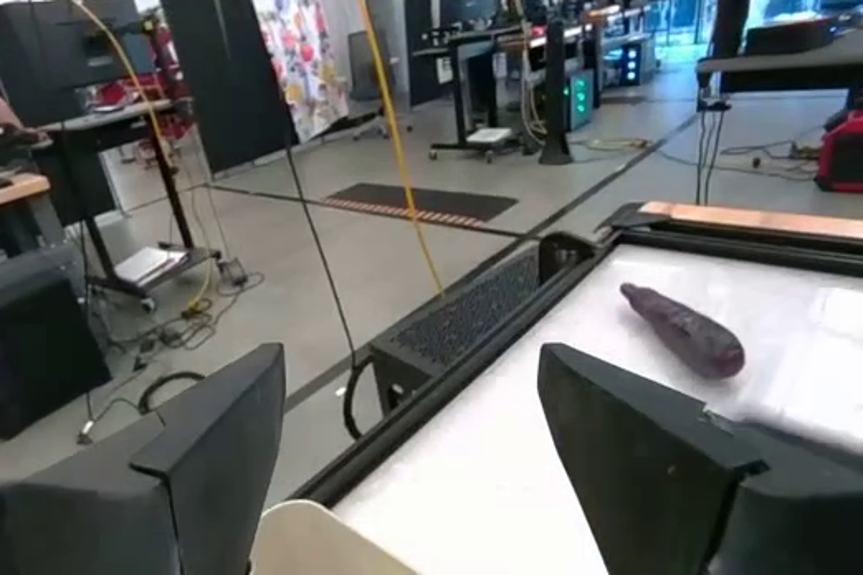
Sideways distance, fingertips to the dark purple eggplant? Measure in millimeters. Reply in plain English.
276 millimetres right, approximately.
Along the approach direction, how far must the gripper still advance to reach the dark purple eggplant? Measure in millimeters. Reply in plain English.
Around 321 millimetres forward.
